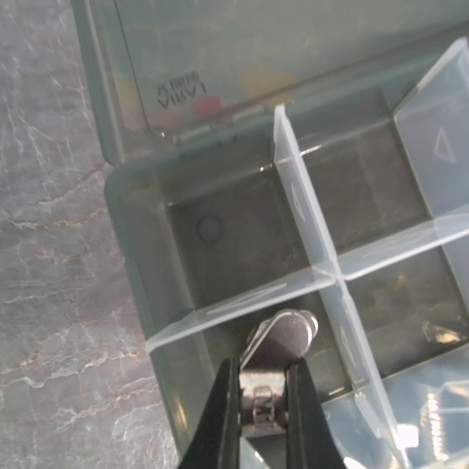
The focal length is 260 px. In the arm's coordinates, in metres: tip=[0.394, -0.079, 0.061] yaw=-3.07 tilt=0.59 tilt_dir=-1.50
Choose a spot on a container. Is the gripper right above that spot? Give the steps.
Container: at (328, 378)
Spot straight below the gripper: (260, 378)
Gap right in the image ~ 0.037 m
Gap up in the image ~ -0.019 m
Image right, in the arm's axes = (cos(yaw), sin(yaw)) = (cos(-3.07), sin(-3.07)) = (-0.997, -0.072)
Image up, in the arm's axes = (-sin(yaw), cos(yaw)) = (0.072, -0.997)
Move = gap right * image right + gap up * image up = 0.037 * (-0.997, -0.072) + (-0.019) * (0.072, -0.997) = (-0.038, 0.016) m
New position = tip + move = (0.394, -0.079) + (-0.038, 0.016) = (0.356, -0.063) m
Distance to move = sqrt((-0.038)**2 + 0.016**2) = 0.041 m
Lined up (within 0.02 m)? 0.041 >= 0.02, so no
